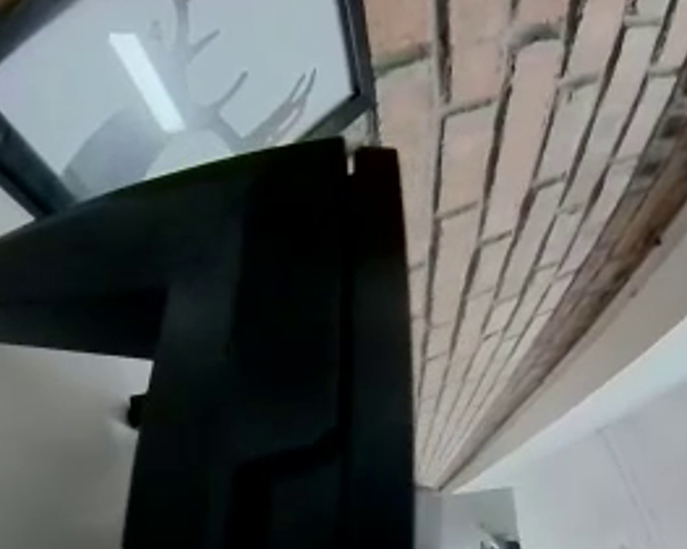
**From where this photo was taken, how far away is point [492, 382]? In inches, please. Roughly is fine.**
40in

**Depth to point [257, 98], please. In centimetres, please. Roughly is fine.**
21cm

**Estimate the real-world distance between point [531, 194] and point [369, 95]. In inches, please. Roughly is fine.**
10in

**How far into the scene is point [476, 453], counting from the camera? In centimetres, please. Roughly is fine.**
214cm

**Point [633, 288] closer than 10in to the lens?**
no

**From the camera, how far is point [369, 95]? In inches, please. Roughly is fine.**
11in

